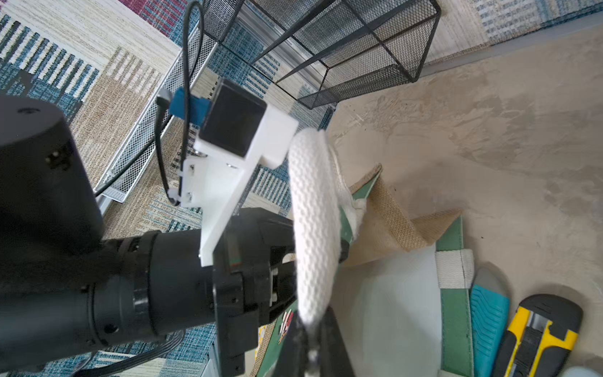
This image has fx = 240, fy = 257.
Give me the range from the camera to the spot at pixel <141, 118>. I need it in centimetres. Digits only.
55.5
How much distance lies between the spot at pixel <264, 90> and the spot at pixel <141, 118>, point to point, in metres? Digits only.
0.309
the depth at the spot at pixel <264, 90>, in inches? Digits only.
27.4
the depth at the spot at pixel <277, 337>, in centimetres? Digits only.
46.7
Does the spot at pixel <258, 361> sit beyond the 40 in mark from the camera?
No
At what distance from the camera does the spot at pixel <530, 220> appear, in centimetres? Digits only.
24.8
